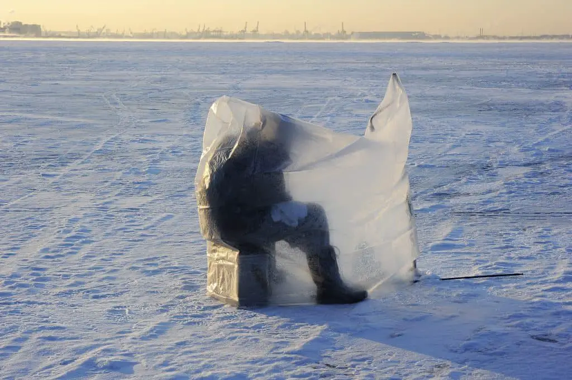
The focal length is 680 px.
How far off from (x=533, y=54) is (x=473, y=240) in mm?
40330

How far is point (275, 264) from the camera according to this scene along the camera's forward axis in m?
3.17

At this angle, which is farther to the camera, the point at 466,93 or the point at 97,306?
the point at 466,93

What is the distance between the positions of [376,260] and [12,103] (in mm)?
11102

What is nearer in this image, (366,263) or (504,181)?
(366,263)

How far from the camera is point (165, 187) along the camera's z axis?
19.2ft

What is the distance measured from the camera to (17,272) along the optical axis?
3.68 m

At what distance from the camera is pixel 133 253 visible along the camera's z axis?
4.03 meters

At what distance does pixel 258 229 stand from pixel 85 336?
87 centimetres

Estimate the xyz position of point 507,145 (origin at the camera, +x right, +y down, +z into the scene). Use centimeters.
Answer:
(265, -53, 811)

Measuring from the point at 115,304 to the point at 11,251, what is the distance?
1.13 m

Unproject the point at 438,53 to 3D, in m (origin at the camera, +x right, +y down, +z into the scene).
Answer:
(10.26, -9.22, 45.75)

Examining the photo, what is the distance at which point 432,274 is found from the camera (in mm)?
3656

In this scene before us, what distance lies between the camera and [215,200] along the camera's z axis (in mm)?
3092

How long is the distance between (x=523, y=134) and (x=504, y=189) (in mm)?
3499

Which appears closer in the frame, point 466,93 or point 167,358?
point 167,358

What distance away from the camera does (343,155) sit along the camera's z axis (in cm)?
316

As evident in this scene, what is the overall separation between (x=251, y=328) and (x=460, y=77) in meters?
19.0

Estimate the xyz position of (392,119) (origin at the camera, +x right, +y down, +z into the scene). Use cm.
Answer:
(53, -35, 339)

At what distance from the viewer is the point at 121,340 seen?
9.34 ft

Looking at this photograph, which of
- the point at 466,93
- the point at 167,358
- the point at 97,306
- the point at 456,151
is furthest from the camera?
the point at 466,93

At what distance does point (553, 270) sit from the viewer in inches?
145

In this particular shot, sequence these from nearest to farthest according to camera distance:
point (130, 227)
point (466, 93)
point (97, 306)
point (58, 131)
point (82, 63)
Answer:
1. point (97, 306)
2. point (130, 227)
3. point (58, 131)
4. point (466, 93)
5. point (82, 63)
